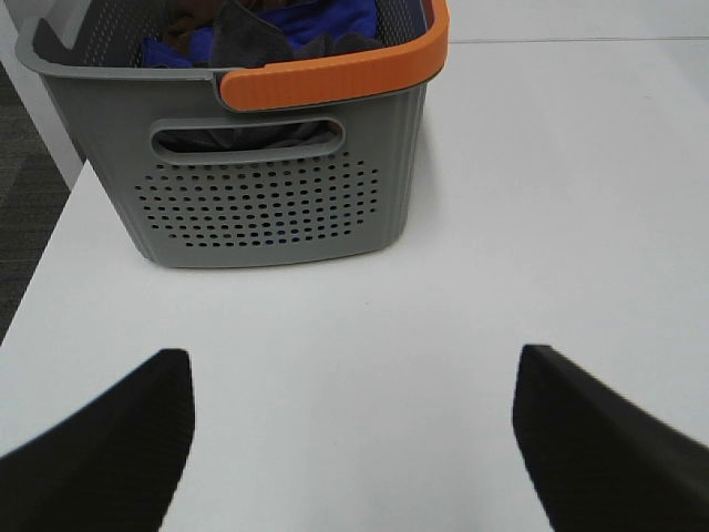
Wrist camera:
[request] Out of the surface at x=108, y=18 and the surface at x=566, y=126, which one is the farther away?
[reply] surface at x=566, y=126
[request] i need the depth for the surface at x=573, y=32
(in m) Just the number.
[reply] 0.712
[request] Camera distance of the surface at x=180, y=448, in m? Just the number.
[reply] 0.111
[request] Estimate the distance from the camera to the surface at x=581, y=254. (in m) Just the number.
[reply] 0.466
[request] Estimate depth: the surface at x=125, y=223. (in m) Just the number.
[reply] 0.420
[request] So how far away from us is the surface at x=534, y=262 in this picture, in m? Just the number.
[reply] 0.461
